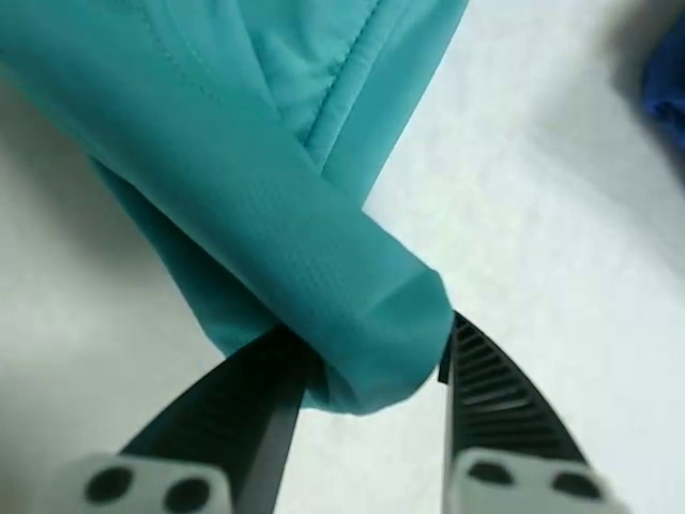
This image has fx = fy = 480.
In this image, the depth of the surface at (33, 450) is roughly 138 mm.
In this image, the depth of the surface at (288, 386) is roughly 105 mm.
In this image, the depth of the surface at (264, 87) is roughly 129 mm.
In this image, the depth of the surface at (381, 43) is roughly 136 mm.
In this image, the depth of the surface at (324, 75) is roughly 133 mm.
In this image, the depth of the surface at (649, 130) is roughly 174 mm.
